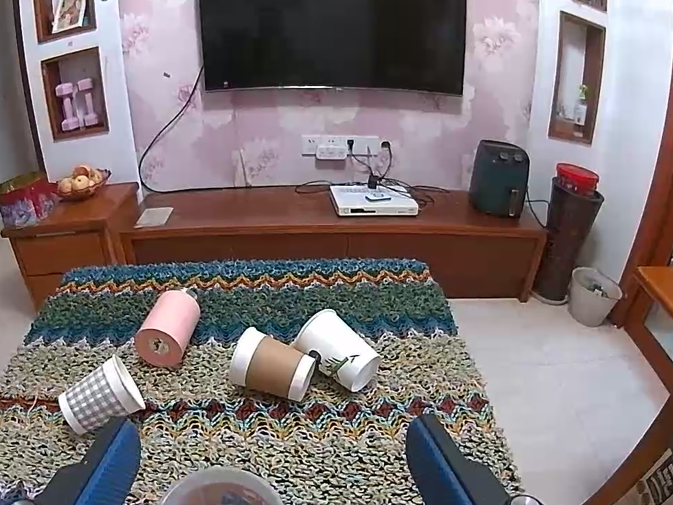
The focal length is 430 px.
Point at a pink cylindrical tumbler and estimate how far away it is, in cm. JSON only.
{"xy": [167, 336], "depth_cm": 50.3}
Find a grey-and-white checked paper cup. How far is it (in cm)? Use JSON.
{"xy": [100, 393], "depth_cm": 42.3}
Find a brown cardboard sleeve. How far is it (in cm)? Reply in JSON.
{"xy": [271, 362], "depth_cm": 45.7}
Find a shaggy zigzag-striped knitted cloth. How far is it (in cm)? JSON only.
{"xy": [338, 462], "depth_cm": 41.2}
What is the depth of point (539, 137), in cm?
153.2
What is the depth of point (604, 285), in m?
1.492
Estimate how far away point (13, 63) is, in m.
2.376
